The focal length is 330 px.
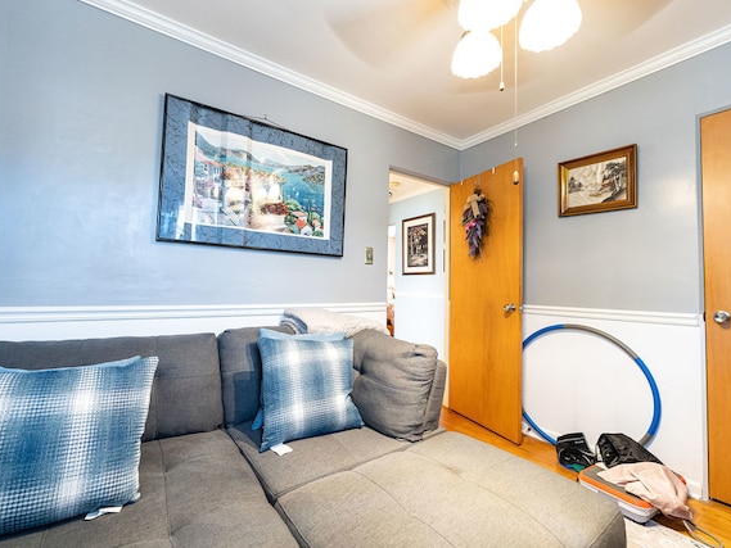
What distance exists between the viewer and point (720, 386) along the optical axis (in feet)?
5.37

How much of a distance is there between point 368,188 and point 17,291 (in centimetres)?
198

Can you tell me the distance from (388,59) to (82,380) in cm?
211

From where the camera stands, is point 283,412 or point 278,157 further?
point 278,157

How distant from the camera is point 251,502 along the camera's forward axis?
940 millimetres

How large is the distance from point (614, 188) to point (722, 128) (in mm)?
526

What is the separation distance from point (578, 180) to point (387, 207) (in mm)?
1376

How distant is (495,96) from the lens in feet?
7.60

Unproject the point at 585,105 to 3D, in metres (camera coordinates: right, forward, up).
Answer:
(1.55, 2.24, 1.18)

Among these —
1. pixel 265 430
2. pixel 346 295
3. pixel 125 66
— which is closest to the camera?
pixel 265 430

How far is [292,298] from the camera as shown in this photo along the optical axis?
2141 mm

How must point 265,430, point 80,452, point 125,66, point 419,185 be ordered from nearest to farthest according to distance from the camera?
point 80,452
point 265,430
point 125,66
point 419,185

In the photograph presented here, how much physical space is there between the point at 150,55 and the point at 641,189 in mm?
2885

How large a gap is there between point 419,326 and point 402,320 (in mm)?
339

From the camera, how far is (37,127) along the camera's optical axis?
1484mm

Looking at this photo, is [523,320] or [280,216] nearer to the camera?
[280,216]

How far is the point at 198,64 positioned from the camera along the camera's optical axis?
185cm

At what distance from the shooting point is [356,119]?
2.44 m

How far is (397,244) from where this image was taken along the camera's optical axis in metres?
4.63

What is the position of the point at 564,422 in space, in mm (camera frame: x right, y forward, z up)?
(1402, 2247, -1048)

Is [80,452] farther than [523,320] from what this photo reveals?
No

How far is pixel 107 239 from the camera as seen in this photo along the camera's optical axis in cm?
161

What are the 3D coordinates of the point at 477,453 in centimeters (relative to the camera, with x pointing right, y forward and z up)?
(40, 116, -65)
